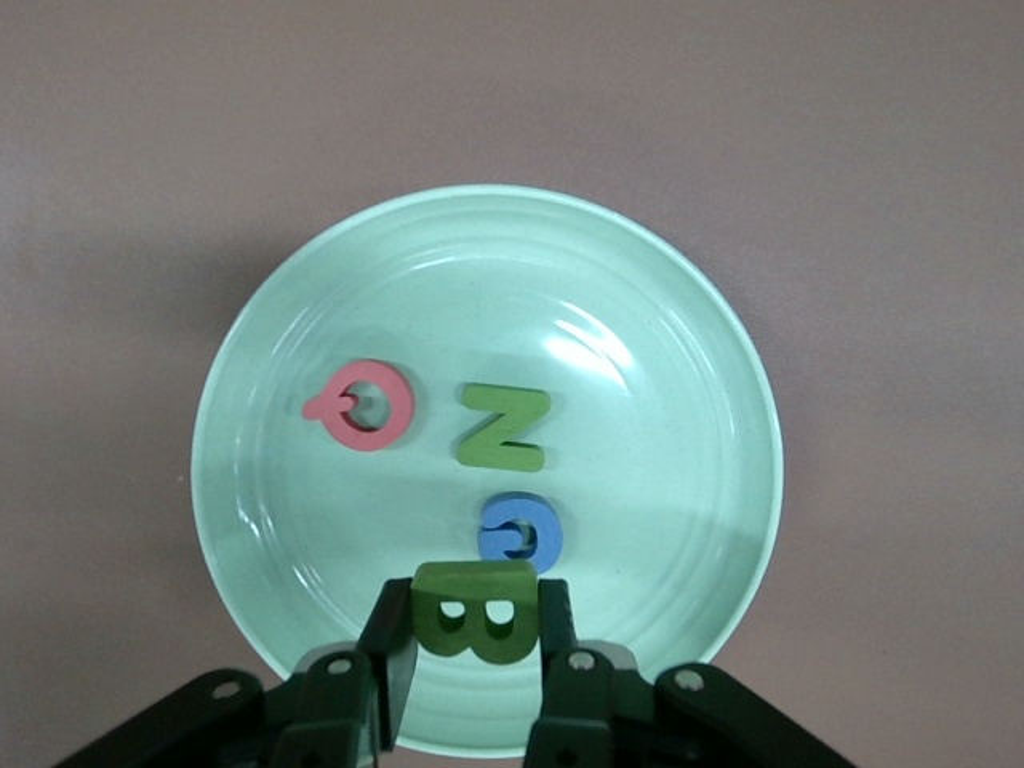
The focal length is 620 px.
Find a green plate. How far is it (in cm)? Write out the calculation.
Location: (496, 287)
Endpoints: (196, 428), (780, 433)
Size in pixels = sqrt((780 - 196)^2 + (433 - 428)^2) = 584 px
True size: about 19.3 cm
Distance = focal length * true size / size in pixels = 620 * 19.3 / 584 = 20.5 cm
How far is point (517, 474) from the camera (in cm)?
22.6
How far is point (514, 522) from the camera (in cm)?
22.9
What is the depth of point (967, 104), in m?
0.217
